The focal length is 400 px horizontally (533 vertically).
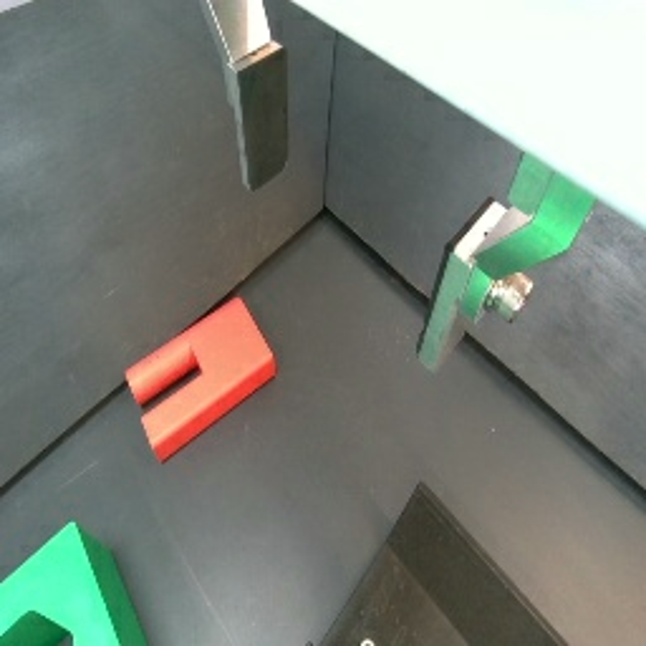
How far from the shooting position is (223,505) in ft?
0.914

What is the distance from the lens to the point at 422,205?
35.6 centimetres

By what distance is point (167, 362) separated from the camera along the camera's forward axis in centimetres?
30.8

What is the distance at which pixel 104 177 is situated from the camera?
0.301 m

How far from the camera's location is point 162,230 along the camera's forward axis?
32.5 cm

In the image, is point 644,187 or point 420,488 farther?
point 420,488

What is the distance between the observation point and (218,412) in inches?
11.83

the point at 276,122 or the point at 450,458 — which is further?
the point at 450,458

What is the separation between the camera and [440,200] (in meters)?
0.348

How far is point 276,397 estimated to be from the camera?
318 mm

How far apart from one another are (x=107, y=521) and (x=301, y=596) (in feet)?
0.462

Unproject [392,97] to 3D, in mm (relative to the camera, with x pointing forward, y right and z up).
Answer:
(372, 73, 162)

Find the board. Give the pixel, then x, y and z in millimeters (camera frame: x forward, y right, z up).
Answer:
(66, 596), at (207, -132, -108)

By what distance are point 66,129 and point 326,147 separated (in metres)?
0.230

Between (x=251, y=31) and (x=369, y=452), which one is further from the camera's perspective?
(x=369, y=452)

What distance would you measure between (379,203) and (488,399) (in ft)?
0.541

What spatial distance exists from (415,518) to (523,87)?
22.6 cm

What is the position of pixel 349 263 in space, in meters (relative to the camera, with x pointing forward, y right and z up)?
(0.385, 0.033, 0.045)
